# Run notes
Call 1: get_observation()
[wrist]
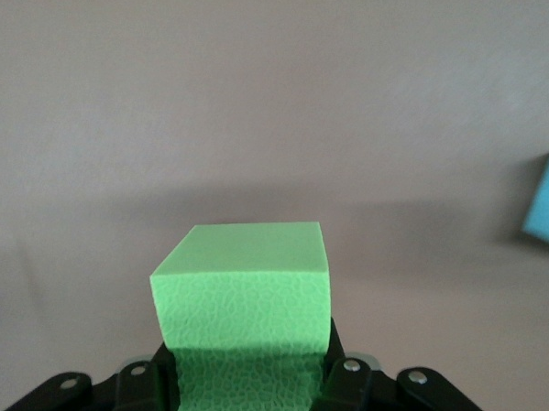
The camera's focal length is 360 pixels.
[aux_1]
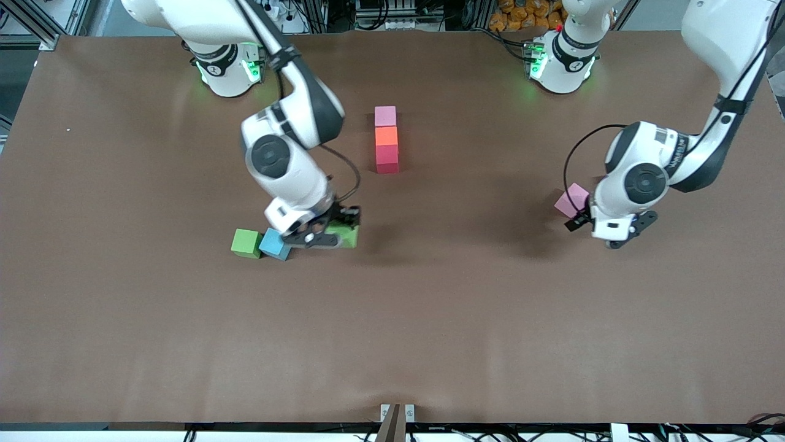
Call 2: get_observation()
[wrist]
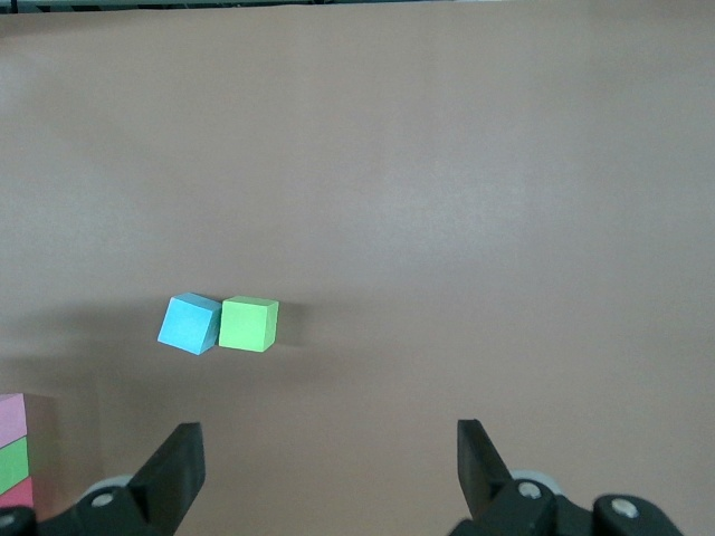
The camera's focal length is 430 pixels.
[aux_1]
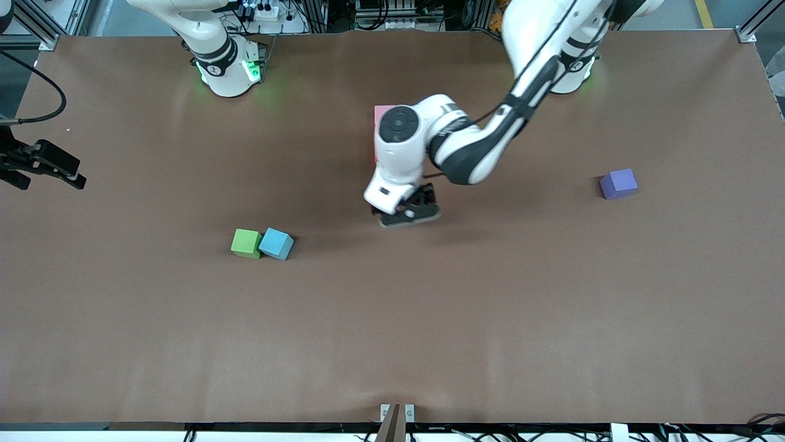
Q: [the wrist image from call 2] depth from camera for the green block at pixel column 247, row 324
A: Its depth is about 55.6 cm.
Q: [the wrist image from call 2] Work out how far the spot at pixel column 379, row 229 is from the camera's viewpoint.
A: Maybe 60.7 cm.
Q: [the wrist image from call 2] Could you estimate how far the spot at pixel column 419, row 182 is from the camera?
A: The depth is 60.2 cm.
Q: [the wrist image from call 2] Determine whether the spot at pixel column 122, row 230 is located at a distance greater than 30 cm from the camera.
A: Yes.
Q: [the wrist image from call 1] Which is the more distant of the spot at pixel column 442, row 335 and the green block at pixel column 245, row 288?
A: The spot at pixel column 442, row 335 is farther.
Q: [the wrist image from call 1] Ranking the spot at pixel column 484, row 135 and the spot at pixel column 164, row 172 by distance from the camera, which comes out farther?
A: The spot at pixel column 164, row 172 is further away.
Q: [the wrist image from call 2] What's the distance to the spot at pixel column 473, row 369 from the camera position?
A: The spot at pixel column 473, row 369 sits about 61.2 cm away.
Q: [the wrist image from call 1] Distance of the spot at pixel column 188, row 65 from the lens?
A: It's about 29.3 cm away.
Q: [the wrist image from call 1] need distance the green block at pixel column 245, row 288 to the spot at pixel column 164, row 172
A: Somewhere around 21.8 cm.
